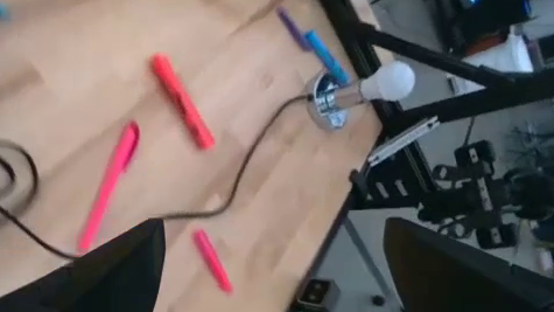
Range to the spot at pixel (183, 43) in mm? 465 mm.
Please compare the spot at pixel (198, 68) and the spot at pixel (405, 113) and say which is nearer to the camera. The spot at pixel (198, 68).
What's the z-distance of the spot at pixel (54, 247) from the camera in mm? 318 mm.
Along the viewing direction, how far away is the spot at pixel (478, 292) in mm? 73 mm.
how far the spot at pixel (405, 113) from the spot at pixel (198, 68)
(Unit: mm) 476 mm.
